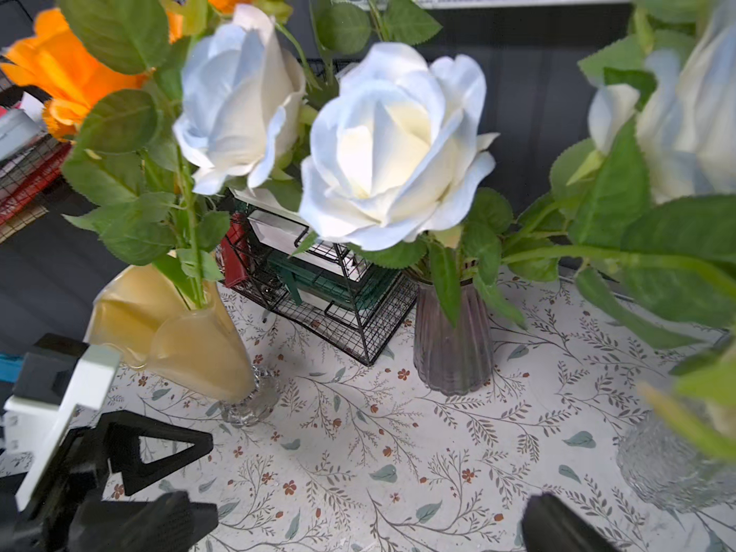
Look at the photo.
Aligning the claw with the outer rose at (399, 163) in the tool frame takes 1.4 centimetres right and 7.3 centimetres up.
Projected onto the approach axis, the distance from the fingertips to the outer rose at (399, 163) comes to 8.9 centimetres.
